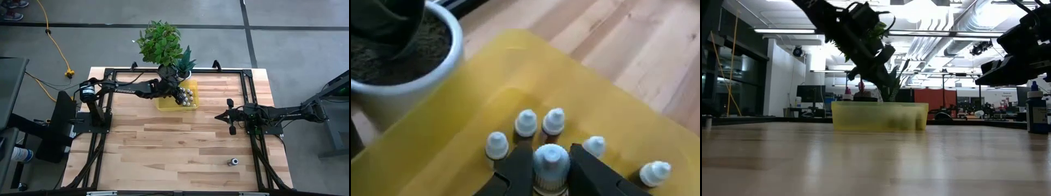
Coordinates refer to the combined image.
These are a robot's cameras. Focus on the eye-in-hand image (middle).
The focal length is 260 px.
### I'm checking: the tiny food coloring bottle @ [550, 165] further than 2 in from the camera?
Yes.

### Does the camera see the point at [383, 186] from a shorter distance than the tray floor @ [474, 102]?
Yes.

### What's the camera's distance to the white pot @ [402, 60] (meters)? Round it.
About 0.19 m from the camera.

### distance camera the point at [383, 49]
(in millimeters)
Maybe 175 mm.

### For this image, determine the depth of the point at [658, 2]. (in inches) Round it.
About 15 in.

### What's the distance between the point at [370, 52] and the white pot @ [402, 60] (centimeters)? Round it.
They're about 2 cm apart.

